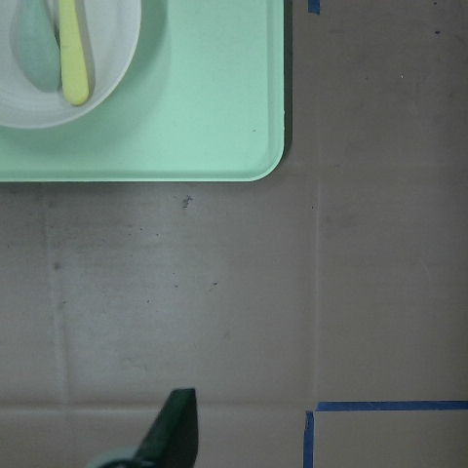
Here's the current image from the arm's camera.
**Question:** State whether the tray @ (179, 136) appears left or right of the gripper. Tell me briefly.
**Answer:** The tray lies to the gripper's left.

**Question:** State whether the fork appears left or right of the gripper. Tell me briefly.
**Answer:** The fork lies to the gripper's left.

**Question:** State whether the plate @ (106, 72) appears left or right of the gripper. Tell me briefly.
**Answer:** The plate lies to the gripper's left.

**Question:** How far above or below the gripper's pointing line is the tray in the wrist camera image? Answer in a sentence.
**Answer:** The gripper's vertical error to the tray, expressed in its own frame, is 11.8cm up.

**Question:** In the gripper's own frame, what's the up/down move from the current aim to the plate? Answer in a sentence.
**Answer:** The vertical component of the plate's offset from the gripper axis, in the wrist image, is 17.2cm up.

